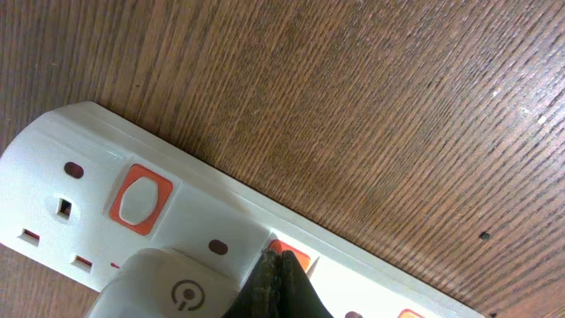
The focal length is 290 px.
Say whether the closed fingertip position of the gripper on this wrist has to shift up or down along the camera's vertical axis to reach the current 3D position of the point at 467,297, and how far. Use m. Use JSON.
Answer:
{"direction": "down", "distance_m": 0.026}

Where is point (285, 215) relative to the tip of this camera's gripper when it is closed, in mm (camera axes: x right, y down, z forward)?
(2, -13, 16)

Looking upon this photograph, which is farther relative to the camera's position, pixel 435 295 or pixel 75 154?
pixel 435 295

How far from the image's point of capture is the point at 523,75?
0.090 meters

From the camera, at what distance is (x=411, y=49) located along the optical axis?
0.092m

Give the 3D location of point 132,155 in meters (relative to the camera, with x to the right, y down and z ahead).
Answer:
(-0.048, -0.001, 0.093)

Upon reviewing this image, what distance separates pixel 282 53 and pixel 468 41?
0.059m

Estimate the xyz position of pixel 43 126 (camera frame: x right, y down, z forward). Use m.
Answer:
(-0.077, -0.010, 0.092)

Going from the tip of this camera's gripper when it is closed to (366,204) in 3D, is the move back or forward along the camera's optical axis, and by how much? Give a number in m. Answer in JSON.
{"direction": "forward", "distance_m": 0.020}

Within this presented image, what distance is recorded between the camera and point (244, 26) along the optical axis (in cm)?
9.8

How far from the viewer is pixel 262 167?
11.5 cm

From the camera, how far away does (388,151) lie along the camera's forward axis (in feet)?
0.346

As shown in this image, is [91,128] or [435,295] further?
[435,295]

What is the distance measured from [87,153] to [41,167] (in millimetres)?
19

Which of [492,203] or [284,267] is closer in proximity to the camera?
[284,267]

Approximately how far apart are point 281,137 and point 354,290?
6.1cm

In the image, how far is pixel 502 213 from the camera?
10.7 cm

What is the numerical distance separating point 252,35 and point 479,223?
111 mm

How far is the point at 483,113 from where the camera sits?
3.78 inches

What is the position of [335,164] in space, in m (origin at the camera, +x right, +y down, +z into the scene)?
(0.022, 0.003, 0.111)

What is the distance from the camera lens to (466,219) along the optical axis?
110 mm

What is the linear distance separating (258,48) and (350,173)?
0.058 meters

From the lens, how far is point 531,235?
0.109 metres

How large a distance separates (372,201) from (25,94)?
149 mm

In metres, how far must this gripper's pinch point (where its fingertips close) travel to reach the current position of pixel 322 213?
0.032
